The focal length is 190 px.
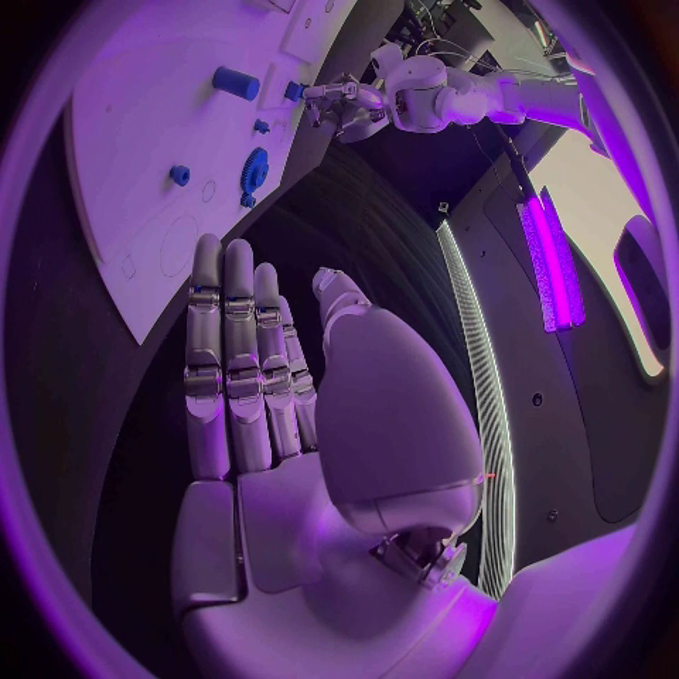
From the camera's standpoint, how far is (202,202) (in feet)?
0.566

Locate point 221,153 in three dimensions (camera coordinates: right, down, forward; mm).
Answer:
(-128, -168, 153)

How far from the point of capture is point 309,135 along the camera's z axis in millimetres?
379

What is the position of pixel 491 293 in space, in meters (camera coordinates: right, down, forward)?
(1.661, -0.385, 1.587)

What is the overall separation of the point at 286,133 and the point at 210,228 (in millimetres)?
209

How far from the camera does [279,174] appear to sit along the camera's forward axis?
358 millimetres

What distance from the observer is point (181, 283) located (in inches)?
8.15

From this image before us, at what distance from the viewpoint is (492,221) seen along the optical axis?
5.500 feet

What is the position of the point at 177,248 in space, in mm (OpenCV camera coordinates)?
(-181, -84, 166)

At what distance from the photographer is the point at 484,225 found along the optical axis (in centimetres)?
180.6

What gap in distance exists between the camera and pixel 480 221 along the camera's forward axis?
188.8 centimetres

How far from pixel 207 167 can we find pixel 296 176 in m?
0.409

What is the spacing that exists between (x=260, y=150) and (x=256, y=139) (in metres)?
0.020

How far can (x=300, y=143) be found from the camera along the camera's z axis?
1.200ft

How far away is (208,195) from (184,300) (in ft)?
0.462

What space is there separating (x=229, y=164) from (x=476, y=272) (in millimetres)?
2521

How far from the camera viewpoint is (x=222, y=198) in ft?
0.684

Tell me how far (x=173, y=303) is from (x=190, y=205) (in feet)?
0.415
